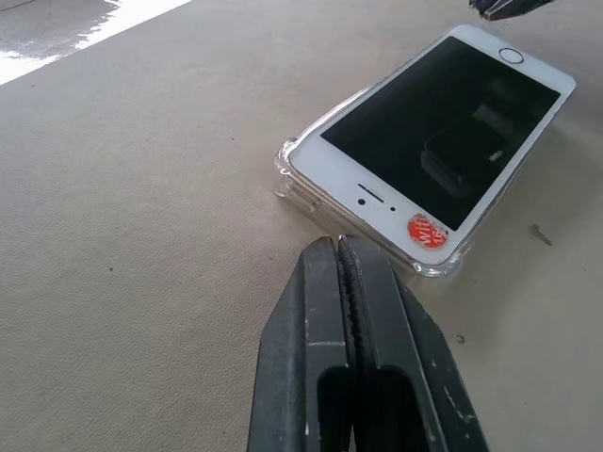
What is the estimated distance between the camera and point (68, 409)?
7.9cm

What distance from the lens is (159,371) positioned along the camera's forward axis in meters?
0.09

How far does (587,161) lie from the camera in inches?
6.03

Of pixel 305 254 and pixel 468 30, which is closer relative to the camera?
pixel 305 254

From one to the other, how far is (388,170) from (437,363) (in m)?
0.07

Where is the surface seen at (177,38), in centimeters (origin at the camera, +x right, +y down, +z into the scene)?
(-5.2, -7.9, 15.3)

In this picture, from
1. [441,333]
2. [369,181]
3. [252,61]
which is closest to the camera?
[441,333]

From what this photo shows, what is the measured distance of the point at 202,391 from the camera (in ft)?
0.28

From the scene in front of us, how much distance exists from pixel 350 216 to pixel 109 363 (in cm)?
7.1

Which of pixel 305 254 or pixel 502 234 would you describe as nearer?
pixel 305 254

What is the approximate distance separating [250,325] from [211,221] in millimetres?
34

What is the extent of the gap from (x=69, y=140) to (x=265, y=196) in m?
0.06

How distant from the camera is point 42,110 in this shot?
0.12m

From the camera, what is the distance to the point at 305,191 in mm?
109

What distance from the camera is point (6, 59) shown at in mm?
130

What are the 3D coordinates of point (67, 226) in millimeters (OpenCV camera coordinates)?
(-64, 0, 101)

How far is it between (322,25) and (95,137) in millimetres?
116

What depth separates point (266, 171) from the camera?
0.12 m

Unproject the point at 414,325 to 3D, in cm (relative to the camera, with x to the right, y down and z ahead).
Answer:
(1.9, 1.7, 6.4)

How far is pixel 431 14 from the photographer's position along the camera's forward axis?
19.9 cm

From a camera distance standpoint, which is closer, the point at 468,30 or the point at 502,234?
the point at 502,234

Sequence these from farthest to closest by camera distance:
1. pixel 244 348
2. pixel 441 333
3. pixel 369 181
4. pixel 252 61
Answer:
pixel 252 61 > pixel 369 181 > pixel 244 348 > pixel 441 333

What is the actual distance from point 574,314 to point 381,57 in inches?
4.96
